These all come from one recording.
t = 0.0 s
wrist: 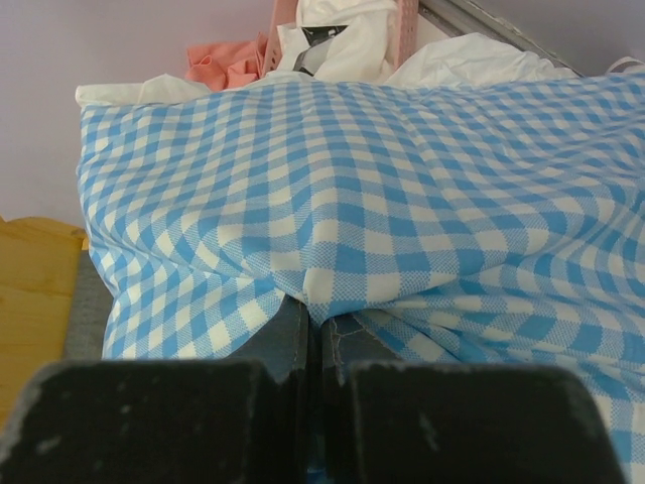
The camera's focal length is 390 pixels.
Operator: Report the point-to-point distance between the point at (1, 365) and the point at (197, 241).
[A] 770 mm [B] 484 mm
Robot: [B]
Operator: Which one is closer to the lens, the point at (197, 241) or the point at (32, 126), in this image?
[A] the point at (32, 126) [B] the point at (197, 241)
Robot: [B]
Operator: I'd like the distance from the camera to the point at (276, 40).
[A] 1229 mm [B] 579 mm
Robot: [B]
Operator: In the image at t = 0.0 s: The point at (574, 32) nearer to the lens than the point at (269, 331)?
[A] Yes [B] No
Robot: [B]
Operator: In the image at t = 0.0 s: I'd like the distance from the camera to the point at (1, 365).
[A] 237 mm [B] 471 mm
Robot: [B]
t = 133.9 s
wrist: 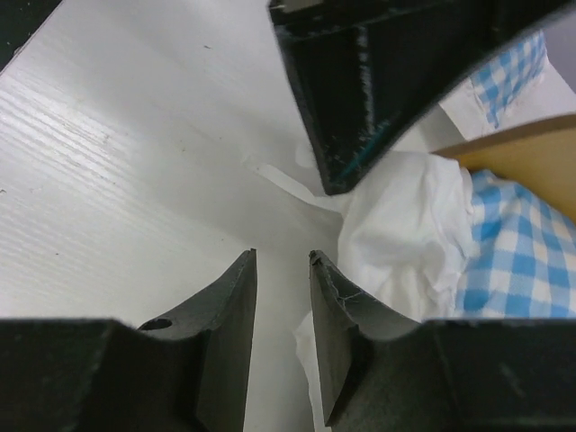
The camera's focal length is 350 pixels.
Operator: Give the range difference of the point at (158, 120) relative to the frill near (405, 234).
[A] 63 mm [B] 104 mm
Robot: [A]
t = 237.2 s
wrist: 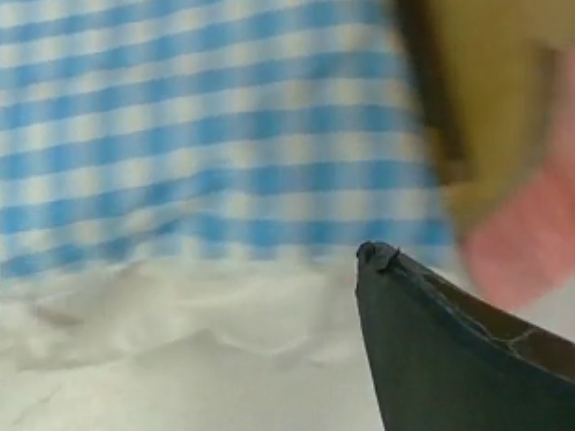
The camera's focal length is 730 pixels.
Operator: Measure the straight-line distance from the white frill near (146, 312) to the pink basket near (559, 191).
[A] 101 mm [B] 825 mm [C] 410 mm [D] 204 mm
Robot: [D]
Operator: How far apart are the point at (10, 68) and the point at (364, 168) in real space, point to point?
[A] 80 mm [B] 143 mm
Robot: [B]
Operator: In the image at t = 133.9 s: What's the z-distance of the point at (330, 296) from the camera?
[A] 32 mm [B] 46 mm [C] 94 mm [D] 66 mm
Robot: [C]
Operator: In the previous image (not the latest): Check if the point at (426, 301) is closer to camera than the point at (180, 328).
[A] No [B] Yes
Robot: [A]
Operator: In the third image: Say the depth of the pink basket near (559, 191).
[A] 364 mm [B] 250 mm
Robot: [A]
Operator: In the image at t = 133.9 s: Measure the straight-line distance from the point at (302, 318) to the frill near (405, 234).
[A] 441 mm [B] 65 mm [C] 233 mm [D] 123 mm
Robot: [D]
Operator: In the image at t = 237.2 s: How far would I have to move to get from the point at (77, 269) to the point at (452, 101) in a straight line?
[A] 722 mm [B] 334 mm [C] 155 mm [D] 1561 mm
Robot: [C]
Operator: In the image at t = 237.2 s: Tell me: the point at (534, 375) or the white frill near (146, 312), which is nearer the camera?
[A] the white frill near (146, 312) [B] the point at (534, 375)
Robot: [B]
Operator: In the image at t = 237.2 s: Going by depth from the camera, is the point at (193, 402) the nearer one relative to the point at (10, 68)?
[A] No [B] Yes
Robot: [A]
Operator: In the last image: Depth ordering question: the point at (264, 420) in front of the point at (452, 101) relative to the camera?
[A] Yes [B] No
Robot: [B]
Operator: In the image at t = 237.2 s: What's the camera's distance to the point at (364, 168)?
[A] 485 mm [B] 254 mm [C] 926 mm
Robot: [B]
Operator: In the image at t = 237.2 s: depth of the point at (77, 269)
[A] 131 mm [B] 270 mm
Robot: [B]
